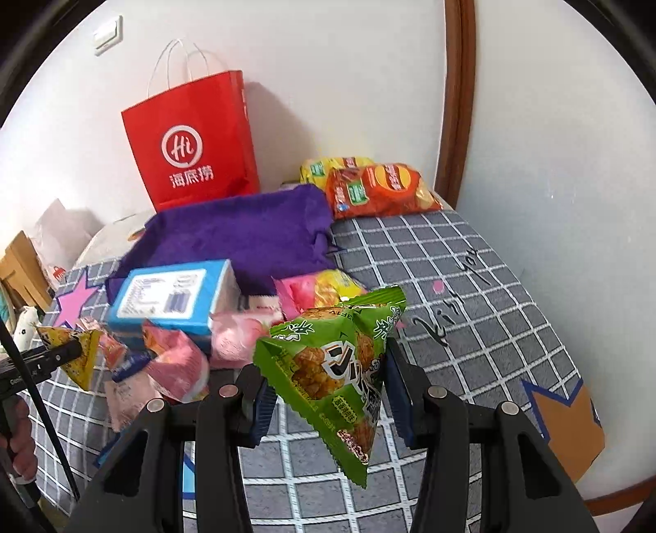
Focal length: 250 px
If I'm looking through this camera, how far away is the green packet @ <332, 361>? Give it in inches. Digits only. 3.3
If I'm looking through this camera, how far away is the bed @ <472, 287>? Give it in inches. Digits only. 11.5
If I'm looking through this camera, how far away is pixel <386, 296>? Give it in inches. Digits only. 4.8
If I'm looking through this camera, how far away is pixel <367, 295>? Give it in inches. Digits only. 4.8
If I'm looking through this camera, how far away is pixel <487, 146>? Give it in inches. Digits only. 16.9
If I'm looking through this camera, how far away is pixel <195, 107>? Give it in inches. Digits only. 11.9
